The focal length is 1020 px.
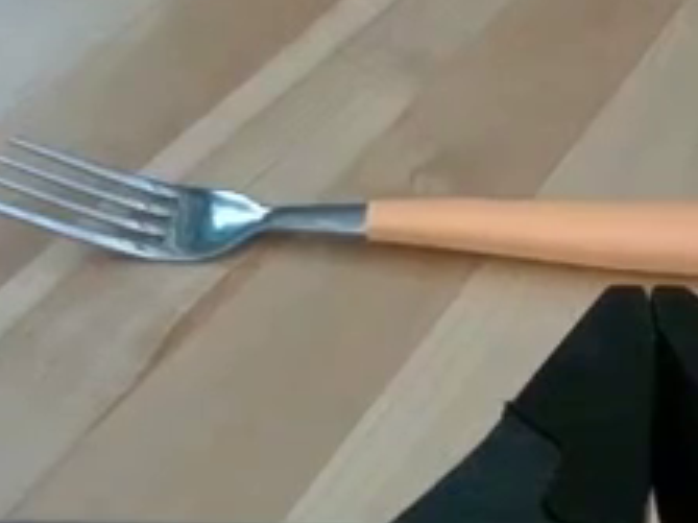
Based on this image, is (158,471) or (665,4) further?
(665,4)

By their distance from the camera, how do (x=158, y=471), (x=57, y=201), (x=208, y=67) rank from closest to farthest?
(x=158, y=471) → (x=57, y=201) → (x=208, y=67)

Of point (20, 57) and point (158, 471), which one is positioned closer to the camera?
point (158, 471)

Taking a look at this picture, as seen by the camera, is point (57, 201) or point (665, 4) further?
point (665, 4)

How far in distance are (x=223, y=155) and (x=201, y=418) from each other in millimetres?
79

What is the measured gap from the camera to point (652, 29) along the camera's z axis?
30.4 centimetres

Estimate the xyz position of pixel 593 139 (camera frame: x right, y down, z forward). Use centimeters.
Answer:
(6.8, -3.4, 27.5)

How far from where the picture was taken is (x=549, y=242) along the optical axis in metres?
0.24

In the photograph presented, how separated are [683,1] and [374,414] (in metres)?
0.18

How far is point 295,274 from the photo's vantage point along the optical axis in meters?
0.25

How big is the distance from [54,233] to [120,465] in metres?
0.07

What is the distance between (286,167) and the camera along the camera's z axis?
10.75 inches

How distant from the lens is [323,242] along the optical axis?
25.6 centimetres

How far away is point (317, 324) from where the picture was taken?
24.1cm

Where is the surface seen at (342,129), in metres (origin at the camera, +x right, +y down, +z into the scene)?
(-0.001, -0.036, 0.281)

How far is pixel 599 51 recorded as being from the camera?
0.980 ft

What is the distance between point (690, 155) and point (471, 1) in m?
0.09

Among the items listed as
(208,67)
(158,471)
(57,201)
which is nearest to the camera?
(158,471)

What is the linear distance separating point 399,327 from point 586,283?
47mm

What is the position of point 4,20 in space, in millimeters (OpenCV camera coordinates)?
(-99, -72, 317)

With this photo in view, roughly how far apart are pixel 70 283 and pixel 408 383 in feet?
0.27

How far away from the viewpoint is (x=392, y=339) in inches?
9.32

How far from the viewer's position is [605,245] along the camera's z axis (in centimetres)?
24.0
